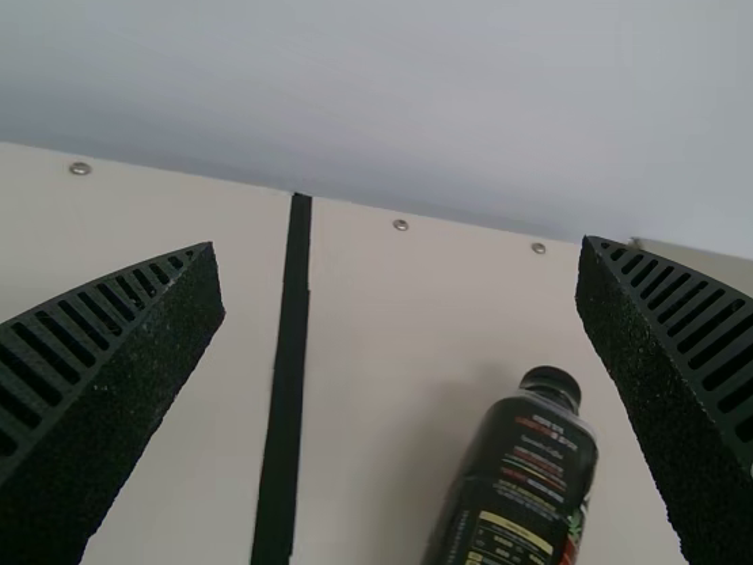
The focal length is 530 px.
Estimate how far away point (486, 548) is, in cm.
23.1
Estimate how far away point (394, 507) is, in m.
0.297
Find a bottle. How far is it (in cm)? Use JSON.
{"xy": [509, 529], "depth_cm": 23.8}
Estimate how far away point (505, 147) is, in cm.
52.3
